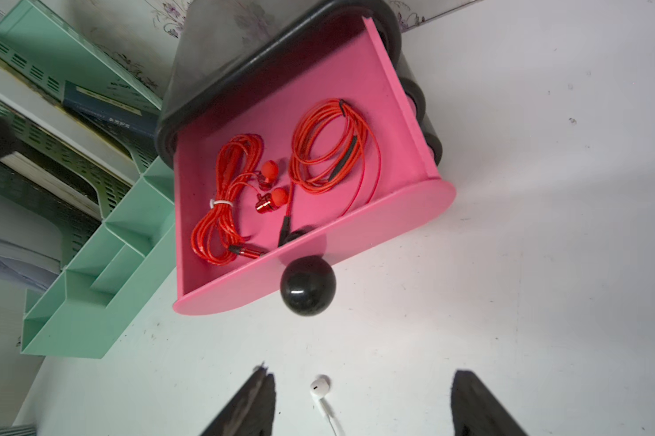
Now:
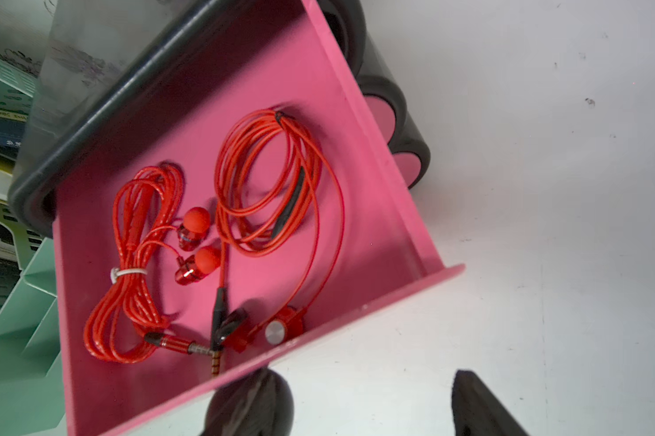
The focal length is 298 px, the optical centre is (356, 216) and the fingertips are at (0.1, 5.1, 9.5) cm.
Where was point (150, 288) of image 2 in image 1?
[232, 218]
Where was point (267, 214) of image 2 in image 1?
[325, 166]
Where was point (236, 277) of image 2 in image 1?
[297, 211]
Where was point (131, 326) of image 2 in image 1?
[220, 239]
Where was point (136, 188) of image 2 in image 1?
[230, 146]
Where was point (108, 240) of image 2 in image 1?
[206, 181]
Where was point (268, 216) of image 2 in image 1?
[325, 168]
